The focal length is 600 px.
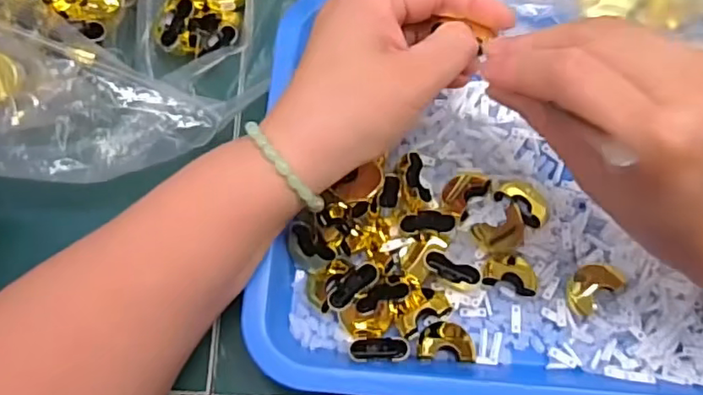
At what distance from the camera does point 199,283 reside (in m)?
0.266

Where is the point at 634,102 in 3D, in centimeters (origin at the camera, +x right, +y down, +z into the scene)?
(9.8, -3.3, 20.7)

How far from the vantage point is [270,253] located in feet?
1.006

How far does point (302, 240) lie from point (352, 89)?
91 millimetres

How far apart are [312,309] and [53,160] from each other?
0.153 m

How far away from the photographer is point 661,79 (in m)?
0.210

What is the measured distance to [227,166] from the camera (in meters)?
0.269

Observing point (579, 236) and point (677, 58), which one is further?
point (579, 236)

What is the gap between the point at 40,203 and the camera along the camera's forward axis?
35.8cm

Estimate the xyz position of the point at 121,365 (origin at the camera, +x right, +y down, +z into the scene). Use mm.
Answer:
(-98, 72, 255)

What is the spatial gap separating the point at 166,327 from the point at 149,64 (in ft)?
0.529

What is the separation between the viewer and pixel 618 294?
1.030ft

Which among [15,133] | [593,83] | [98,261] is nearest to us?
[593,83]

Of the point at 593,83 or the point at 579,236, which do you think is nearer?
the point at 593,83

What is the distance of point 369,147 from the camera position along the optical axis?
0.269m

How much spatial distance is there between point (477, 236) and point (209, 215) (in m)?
0.142

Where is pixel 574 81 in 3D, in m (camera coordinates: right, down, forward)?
(0.079, -0.041, 0.213)

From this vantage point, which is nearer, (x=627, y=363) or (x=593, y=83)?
(x=593, y=83)

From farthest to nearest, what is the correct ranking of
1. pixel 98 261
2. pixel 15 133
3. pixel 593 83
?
pixel 15 133 → pixel 98 261 → pixel 593 83

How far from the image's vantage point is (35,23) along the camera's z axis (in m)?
0.338

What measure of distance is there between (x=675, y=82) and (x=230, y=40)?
242 mm

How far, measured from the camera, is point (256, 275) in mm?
302

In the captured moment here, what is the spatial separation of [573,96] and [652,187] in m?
0.043
